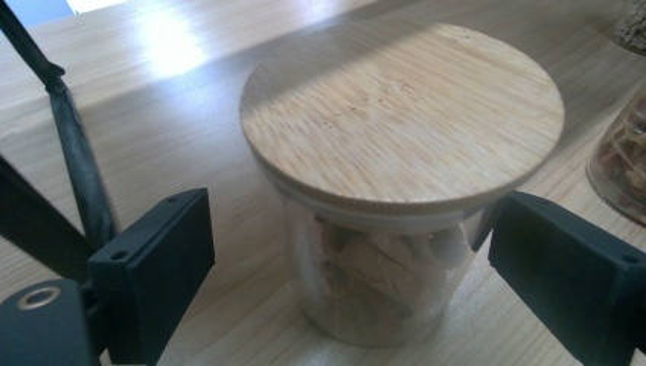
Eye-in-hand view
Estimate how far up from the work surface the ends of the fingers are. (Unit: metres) approx. 0.034 m
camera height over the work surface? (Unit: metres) approx. 0.125 m
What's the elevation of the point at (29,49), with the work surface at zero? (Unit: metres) approx. 0.034 m
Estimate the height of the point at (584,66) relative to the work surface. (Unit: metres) approx. 0.000 m
